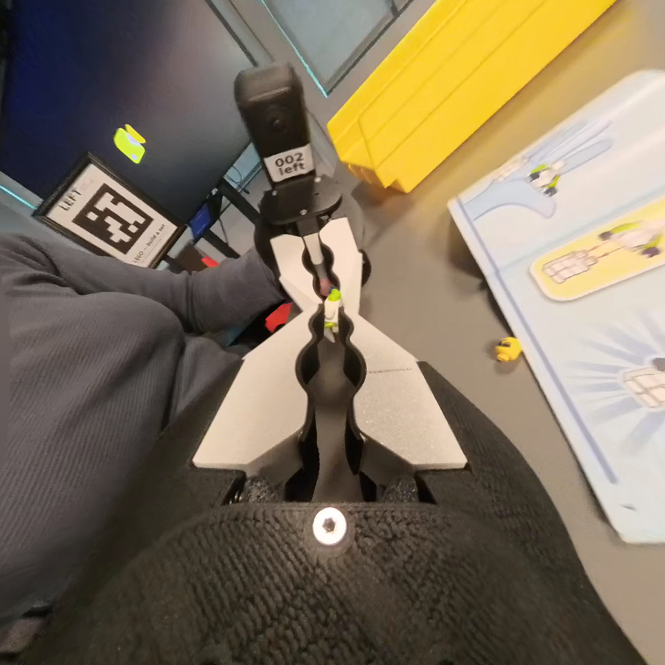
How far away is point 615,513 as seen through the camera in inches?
3.52

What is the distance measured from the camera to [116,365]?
0.891 ft

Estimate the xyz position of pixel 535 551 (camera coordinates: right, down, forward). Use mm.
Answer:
(36, 39, 50)

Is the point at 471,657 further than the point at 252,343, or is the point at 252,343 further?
the point at 252,343

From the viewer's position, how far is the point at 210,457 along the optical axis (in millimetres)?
66

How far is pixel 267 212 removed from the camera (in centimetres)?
23.8

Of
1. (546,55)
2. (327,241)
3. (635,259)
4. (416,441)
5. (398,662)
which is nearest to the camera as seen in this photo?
(398,662)

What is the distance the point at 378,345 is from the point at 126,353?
0.290 meters

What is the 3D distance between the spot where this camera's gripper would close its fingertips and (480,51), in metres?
0.313

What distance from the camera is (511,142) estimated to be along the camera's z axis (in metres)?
0.255

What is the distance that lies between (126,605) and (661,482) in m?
0.141

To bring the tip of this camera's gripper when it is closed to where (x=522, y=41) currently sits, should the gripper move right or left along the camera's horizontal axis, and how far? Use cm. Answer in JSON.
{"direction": "right", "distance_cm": 18.3}

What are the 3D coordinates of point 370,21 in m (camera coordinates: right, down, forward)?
(0.287, -2.353, 2.109)

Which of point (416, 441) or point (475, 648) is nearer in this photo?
point (475, 648)

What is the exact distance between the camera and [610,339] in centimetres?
11.7

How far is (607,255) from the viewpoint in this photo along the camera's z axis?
0.433 ft

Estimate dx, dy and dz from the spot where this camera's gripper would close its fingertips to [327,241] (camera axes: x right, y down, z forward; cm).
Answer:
(-0.4, -5.7, 6.3)

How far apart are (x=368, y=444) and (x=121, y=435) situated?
0.277m

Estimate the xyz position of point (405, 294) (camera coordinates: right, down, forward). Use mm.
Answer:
(61, -31, 231)

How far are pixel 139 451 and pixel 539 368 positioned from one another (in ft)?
1.044

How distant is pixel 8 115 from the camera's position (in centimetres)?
148.2

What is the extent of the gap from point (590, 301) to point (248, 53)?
5.447 ft

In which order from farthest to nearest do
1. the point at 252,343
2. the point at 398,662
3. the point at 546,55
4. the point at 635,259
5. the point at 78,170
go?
the point at 78,170 → the point at 252,343 → the point at 546,55 → the point at 635,259 → the point at 398,662

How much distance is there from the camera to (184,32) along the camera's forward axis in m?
1.158

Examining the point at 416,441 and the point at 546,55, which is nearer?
the point at 416,441

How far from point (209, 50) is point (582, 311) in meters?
1.719

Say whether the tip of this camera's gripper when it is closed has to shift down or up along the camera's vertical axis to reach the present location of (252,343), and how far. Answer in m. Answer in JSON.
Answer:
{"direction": "down", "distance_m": 0.041}
